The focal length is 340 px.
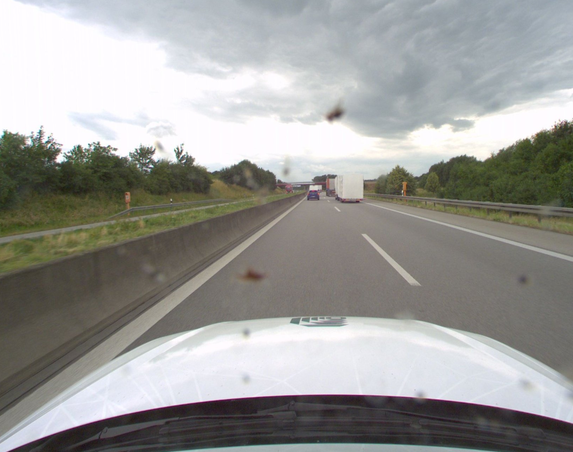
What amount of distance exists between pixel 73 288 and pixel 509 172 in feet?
189

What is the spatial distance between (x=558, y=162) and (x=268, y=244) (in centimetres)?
5064

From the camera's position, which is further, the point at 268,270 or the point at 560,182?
the point at 560,182

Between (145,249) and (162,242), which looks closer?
(145,249)

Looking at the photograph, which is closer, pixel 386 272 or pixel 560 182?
pixel 386 272

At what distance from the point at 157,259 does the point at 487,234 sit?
957 centimetres

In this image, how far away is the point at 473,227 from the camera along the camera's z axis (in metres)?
12.5

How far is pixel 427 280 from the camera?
5.63m

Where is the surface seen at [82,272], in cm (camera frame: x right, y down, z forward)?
(-225, 49, 409)

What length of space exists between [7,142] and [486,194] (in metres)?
52.0

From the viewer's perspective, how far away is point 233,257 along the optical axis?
7975 mm

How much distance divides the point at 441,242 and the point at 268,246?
4731 mm

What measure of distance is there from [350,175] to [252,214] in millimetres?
22083

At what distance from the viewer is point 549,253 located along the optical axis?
7.31 m

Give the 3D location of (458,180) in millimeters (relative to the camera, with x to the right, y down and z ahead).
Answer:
(33914, -8878, 63882)

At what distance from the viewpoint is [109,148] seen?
37348 millimetres

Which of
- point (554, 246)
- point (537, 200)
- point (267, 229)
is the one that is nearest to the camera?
point (554, 246)

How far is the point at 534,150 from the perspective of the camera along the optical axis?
49.4 metres

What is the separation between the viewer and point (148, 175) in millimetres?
50737

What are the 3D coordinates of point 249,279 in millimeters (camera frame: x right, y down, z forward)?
(-597, 878, 6042)

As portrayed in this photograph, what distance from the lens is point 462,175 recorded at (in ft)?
198

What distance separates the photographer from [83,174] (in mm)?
33589

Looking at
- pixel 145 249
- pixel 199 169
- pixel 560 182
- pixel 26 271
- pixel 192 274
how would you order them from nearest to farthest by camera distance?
pixel 26 271 → pixel 145 249 → pixel 192 274 → pixel 560 182 → pixel 199 169
